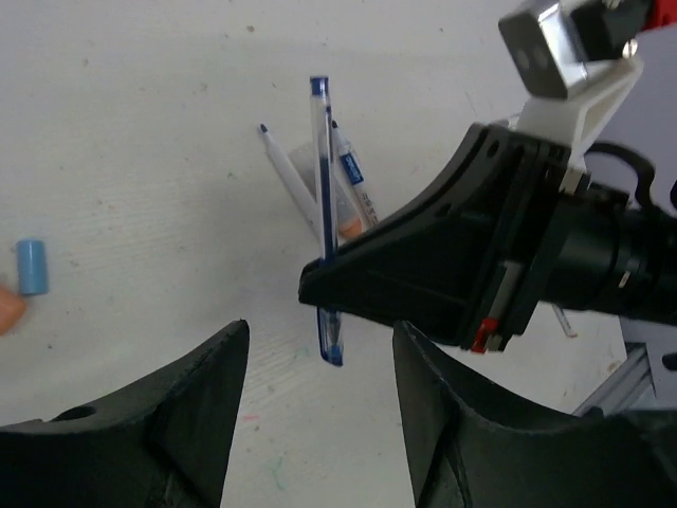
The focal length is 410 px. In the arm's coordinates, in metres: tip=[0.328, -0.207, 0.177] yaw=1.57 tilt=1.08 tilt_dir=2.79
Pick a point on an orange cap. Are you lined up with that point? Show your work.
Orange cap: pixel (13, 306)
Where the gripper would land if lowered straight down: (198, 318)
Gap right in the picture ≈ -0.101 m
Gap up in the picture ≈ 0.006 m
Picture right, in the arm's axes = (cos(yaw), sin(yaw)) = (cos(1.57), sin(1.57)) = (0.001, 1.000)
Picture up, in the arm's axes = (-sin(yaw), cos(yaw)) = (-1.000, 0.001)
Move = gap right · picture right + gap up · picture up = -0.101 · (0.001, 1.000) + 0.006 · (-1.000, 0.001) = (-0.006, -0.101) m
Target = tip + move = (0.328, -0.207) + (-0.006, -0.101) = (0.322, -0.308) m
Length of the move = √((-0.006)² + (-0.101)²) = 0.101 m
Lined up (within 0.02 m)? 0.101 ≥ 0.02, so no
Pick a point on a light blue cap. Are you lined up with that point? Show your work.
Light blue cap: pixel (32, 258)
Where the gripper would land if lowered straight down: (198, 318)
Gap right in the picture ≈ -0.096 m
Gap up in the picture ≈ 0.033 m
Picture right, in the arm's axes = (cos(yaw), sin(yaw)) = (cos(1.57), sin(1.57)) = (0.001, 1.000)
Picture up, in the arm's axes = (-sin(yaw), cos(yaw)) = (-1.000, 0.001)
Move = gap right · picture right + gap up · picture up = -0.096 · (0.001, 1.000) + 0.033 · (-1.000, 0.001) = (-0.033, -0.096) m
Target = tip + move = (0.328, -0.207) + (-0.033, -0.096) = (0.295, -0.303) m
Length of the move = √((-0.033)² + (-0.096)²) = 0.102 m
Lined up (within 0.02 m)? 0.102 ≥ 0.02, so no
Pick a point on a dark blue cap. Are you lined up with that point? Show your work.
Dark blue cap: pixel (321, 84)
Where the gripper would land if lowered straight down: (198, 318)
Gap right in the picture ≈ 0.006 m
Gap up in the picture ≈ 0.101 m
Picture right, in the arm's axes = (cos(yaw), sin(yaw)) = (cos(1.57), sin(1.57)) = (0.001, 1.000)
Picture up, in the arm's axes = (-sin(yaw), cos(yaw)) = (-1.000, 0.001)
Move = gap right · picture right + gap up · picture up = 0.006 · (0.001, 1.000) + 0.101 · (-1.000, 0.001) = (-0.101, 0.006) m
Target = tip + move = (0.328, -0.207) + (-0.101, 0.006) = (0.227, -0.201) m
Length of the move = √((-0.101)² + 0.006²) = 0.101 m
Lined up (within 0.02 m)? 0.101 ≥ 0.02, so no
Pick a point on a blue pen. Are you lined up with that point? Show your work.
Blue pen: pixel (321, 105)
Where the gripper would land if lowered straight down: (198, 318)
Gap right in the picture ≈ 0.007 m
Gap up in the picture ≈ 0.093 m
Picture right, in the arm's axes = (cos(yaw), sin(yaw)) = (cos(1.57), sin(1.57)) = (0.001, 1.000)
Picture up, in the arm's axes = (-sin(yaw), cos(yaw)) = (-1.000, 0.001)
Move = gap right · picture right + gap up · picture up = 0.007 · (0.001, 1.000) + 0.093 · (-1.000, 0.001) = (-0.093, 0.007) m
Target = tip + move = (0.328, -0.207) + (-0.093, 0.007) = (0.235, -0.200) m
Length of the move = √((-0.093)² + 0.007²) = 0.093 m
Lined up (within 0.02 m)? 0.093 ≥ 0.02, so no
